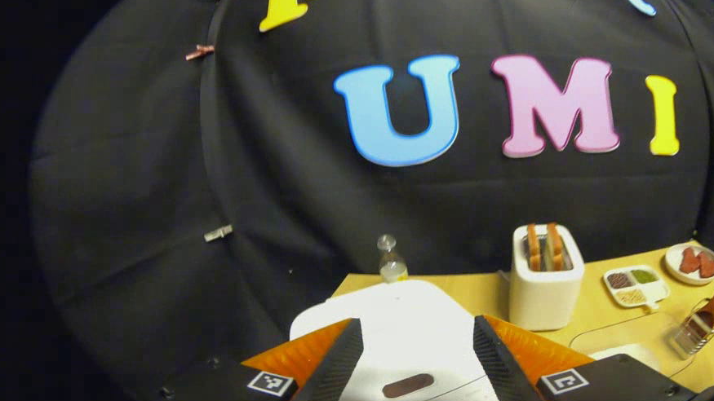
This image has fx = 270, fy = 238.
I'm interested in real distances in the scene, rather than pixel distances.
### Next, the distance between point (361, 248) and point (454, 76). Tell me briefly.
About 56.2 cm.

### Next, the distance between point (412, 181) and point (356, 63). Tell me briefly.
About 38.2 cm.

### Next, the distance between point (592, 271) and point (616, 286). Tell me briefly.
About 10.5 cm.

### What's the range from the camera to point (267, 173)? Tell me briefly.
75.8 cm from the camera.

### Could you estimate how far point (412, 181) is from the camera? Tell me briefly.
62.2 cm or so.

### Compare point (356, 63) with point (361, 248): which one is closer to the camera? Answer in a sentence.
It looks like point (356, 63) is nearer.

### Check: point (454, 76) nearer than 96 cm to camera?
Yes.

